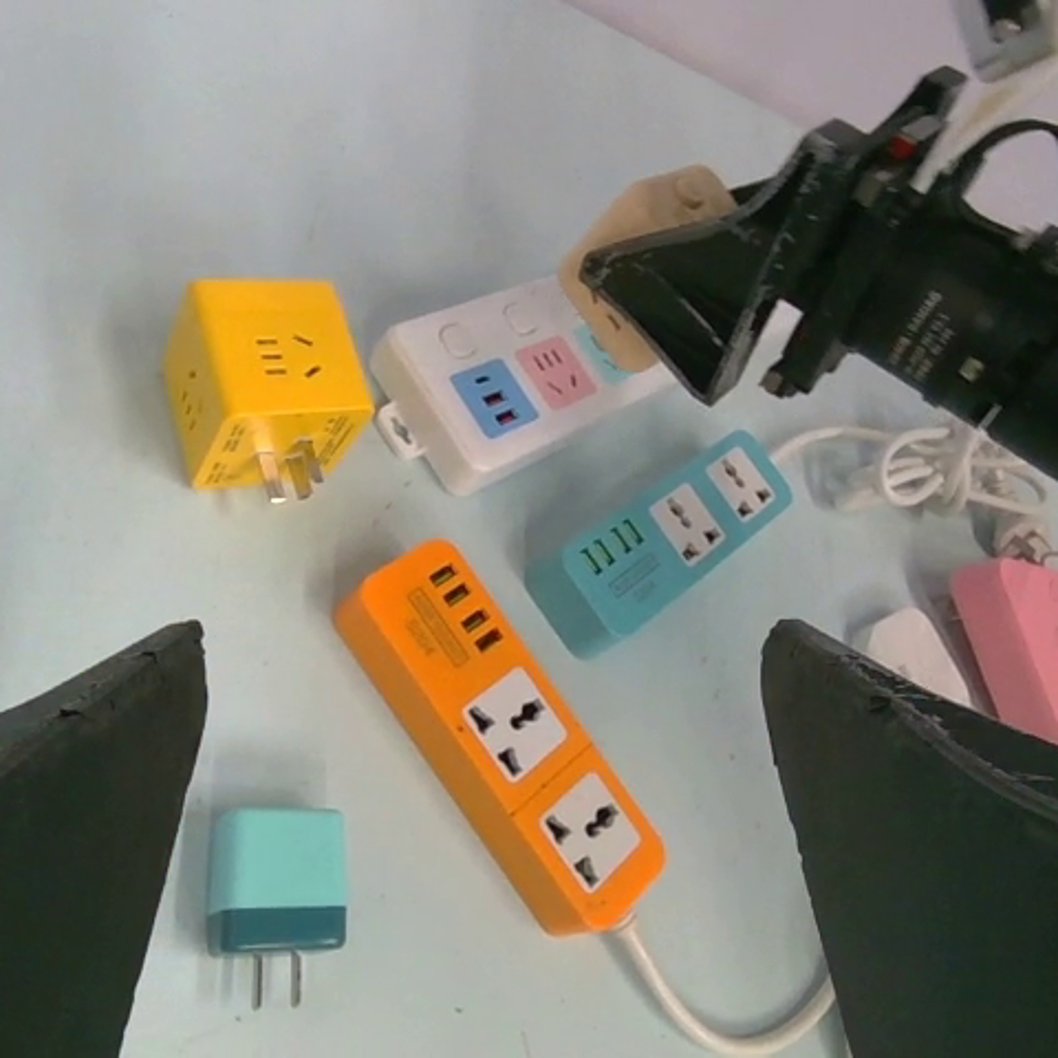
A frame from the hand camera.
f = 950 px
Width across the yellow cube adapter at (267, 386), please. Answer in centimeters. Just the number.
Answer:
7.9
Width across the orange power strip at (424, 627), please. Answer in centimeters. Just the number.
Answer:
5.4
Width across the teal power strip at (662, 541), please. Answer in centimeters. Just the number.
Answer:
4.6
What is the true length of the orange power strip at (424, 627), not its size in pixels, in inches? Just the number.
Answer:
6.2
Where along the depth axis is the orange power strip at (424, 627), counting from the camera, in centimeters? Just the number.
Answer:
36.1
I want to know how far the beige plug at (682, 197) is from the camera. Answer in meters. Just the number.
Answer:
0.364
